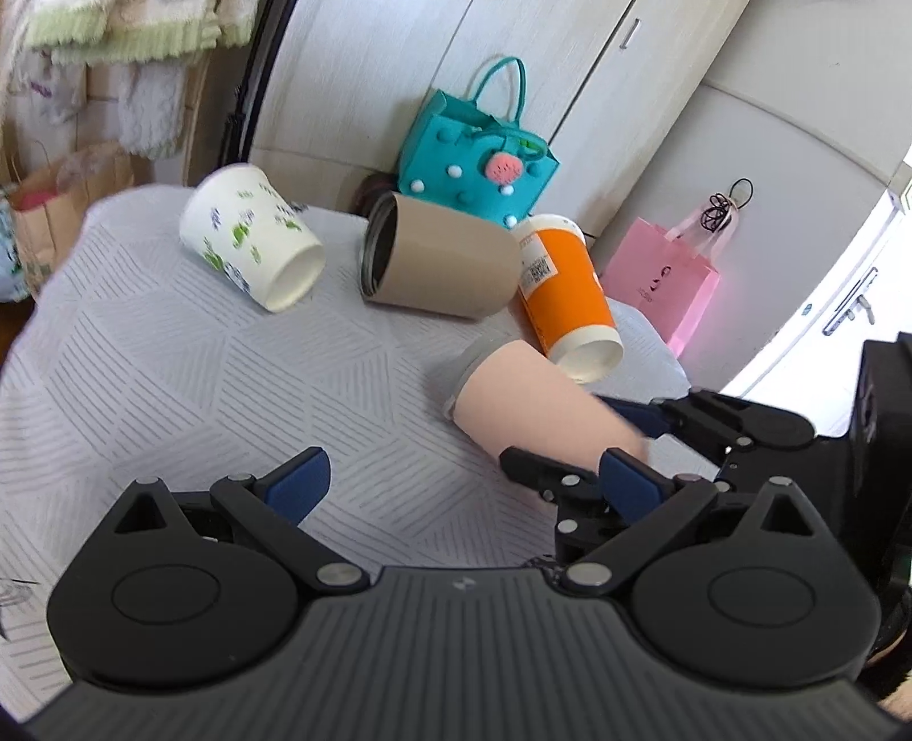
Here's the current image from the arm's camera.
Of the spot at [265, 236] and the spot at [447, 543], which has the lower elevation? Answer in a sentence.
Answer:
Of the spot at [265, 236] and the spot at [447, 543], the spot at [447, 543] is lower.
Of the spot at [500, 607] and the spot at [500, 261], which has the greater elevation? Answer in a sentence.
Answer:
The one that's higher is the spot at [500, 607].
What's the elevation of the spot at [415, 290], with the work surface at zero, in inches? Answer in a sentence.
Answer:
The spot at [415, 290] is 1.2 in above the work surface.
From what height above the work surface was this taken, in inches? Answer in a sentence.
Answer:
The lens's height over the work surface is 7.2 in.
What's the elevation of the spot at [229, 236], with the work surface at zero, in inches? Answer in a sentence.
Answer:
Relative to the work surface, the height of the spot at [229, 236] is 1.6 in.
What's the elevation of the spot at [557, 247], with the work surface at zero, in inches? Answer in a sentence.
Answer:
Relative to the work surface, the height of the spot at [557, 247] is 2.6 in.
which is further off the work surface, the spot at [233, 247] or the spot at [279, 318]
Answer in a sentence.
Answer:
The one that's higher is the spot at [233, 247].
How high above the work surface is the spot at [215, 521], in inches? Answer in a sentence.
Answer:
Relative to the work surface, the height of the spot at [215, 521] is 3.2 in.
